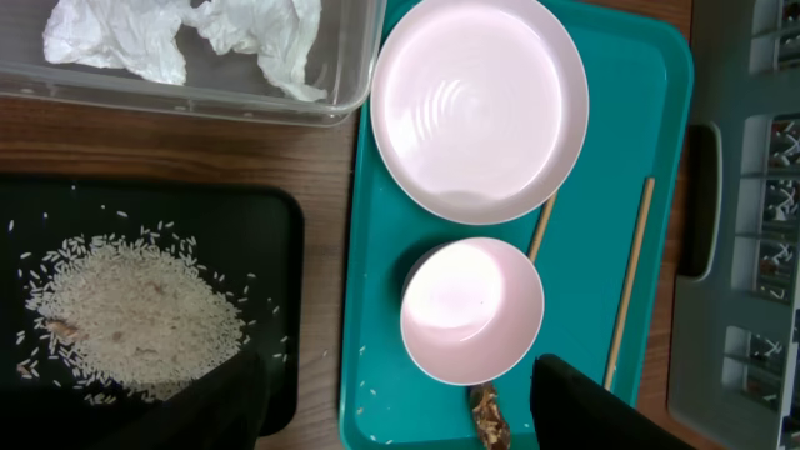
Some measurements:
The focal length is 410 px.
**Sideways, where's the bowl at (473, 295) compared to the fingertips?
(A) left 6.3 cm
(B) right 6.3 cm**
B

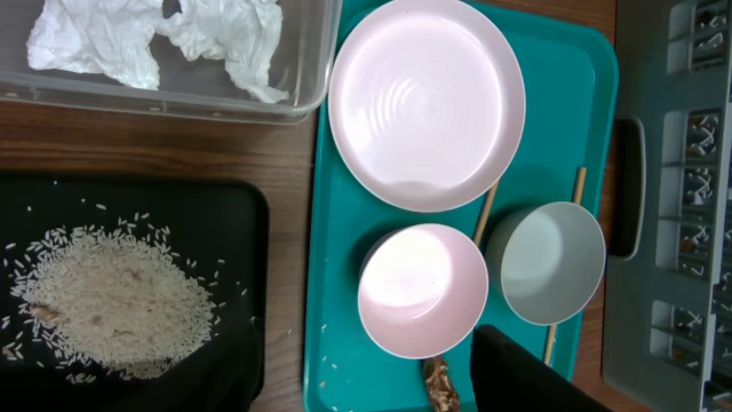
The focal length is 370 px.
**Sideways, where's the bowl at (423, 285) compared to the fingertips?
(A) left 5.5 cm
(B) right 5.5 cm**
B

